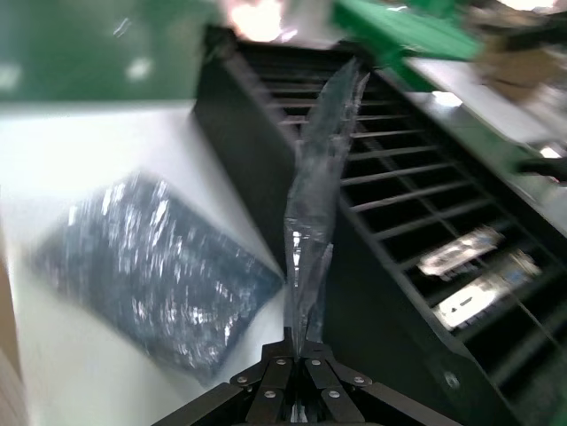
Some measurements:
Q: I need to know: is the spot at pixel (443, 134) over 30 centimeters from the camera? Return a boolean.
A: True
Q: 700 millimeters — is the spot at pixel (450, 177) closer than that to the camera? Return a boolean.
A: True
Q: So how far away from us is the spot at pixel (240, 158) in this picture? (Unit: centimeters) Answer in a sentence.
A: From the lens, the spot at pixel (240, 158) is about 47.2 centimeters away.
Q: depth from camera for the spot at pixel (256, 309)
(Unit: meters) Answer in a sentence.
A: The depth of the spot at pixel (256, 309) is 0.389 meters.
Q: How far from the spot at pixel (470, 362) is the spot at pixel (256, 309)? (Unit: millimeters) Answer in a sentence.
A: Measured point to point, the spot at pixel (256, 309) and the spot at pixel (470, 362) are 219 millimeters apart.
